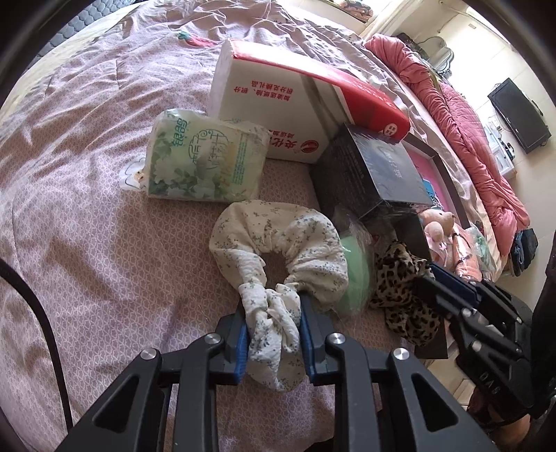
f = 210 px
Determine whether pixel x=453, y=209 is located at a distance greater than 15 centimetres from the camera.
yes
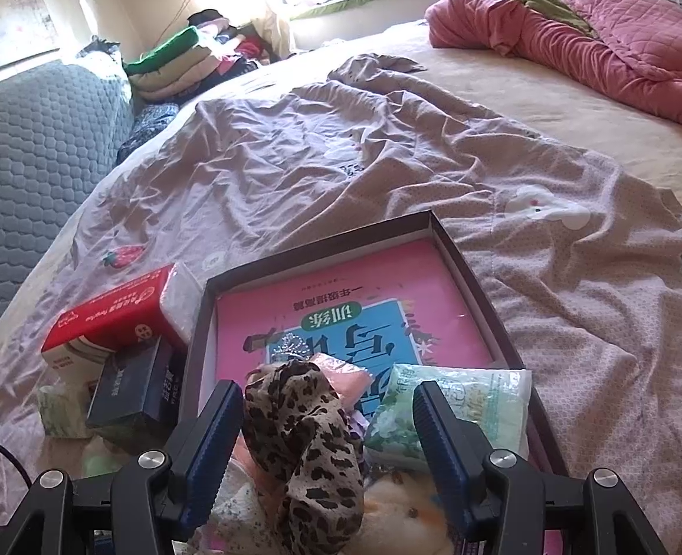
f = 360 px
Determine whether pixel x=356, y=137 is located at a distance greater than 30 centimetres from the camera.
yes
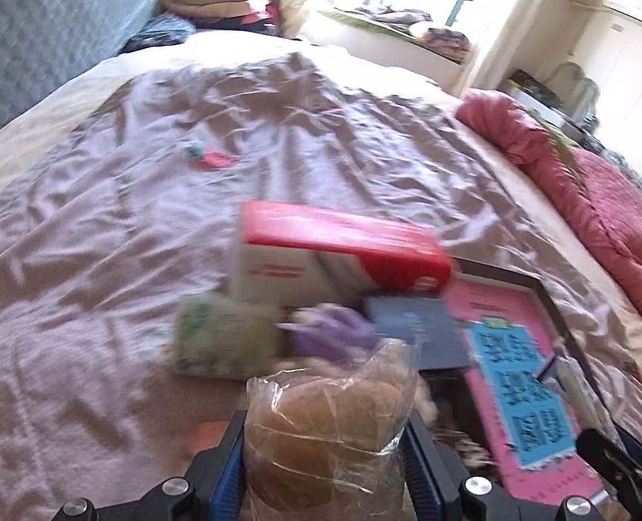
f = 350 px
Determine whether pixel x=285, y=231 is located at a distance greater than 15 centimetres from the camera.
yes
